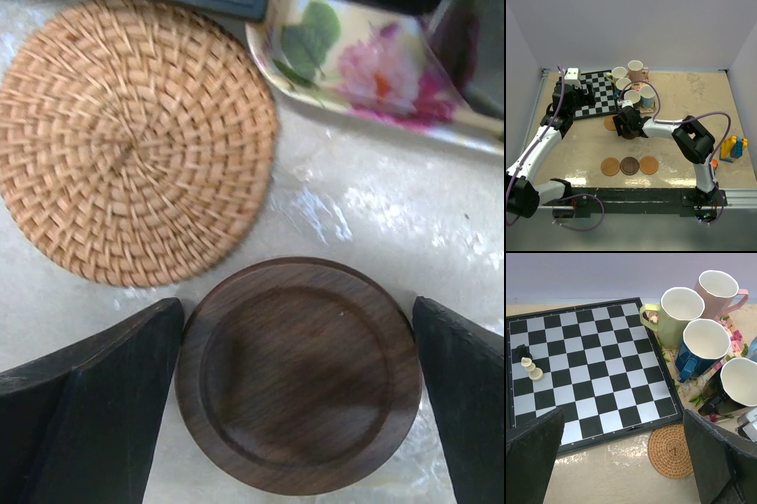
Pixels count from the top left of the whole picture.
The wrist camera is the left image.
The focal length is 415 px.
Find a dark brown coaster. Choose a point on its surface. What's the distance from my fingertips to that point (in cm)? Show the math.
Where the fingertips would meet: pixel (297, 308), depth ≈ 14.9 cm
Dark brown coaster: pixel (293, 420), depth ≈ 14.5 cm
Forward = object depth - fingertip depth = 14.5 - 14.9 = -0.4 cm
Right of the fingertips ≈ -0.1 cm
Down from the fingertips ≈ 3.9 cm
Straight-line distance = sqrt(forward^2 + right^2 + down^2) = sqrt((-0.4)^2 + (-0.1)^2 + 3.9^2) = 3.9 cm
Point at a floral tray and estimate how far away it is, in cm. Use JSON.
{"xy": [377, 74], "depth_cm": 14.0}
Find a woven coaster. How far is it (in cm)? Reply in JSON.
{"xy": [130, 136], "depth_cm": 13.9}
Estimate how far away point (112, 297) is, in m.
0.152
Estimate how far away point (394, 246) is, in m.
0.149
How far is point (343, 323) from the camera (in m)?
0.143
